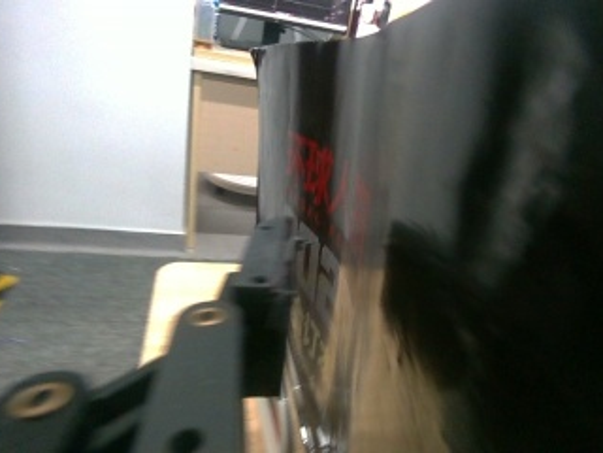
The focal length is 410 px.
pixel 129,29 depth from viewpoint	1.3 meters.
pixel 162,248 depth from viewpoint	1.6 meters.
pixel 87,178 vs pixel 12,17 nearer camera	Pixel 12,17.
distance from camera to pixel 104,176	1.4 meters.
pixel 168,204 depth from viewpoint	1.5 meters.
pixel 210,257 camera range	1.6 meters.
